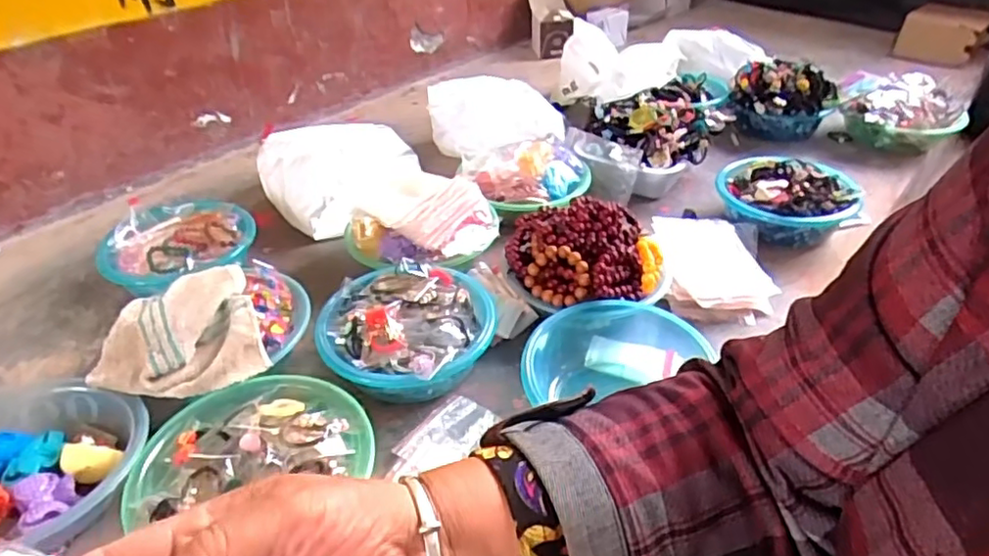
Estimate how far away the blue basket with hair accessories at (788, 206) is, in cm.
109.8
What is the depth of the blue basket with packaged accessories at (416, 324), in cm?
83.3
